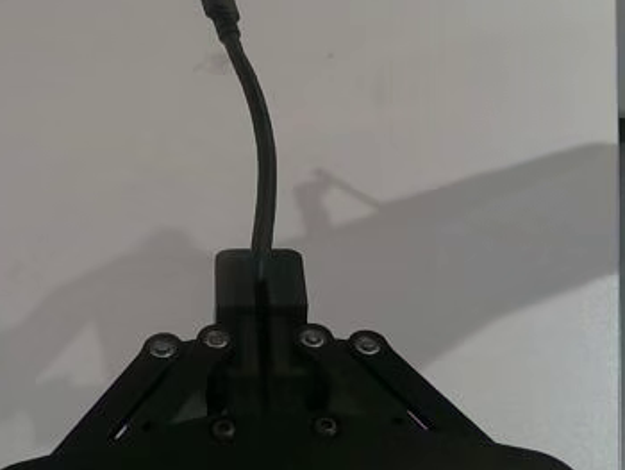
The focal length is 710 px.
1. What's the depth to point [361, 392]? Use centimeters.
14.8 centimeters
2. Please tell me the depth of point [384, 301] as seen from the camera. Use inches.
12.0 inches
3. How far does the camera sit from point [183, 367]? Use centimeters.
14.8 centimeters
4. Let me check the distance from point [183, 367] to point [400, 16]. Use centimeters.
31.0 centimeters
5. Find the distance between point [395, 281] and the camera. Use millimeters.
309 millimeters
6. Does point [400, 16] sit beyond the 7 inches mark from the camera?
yep
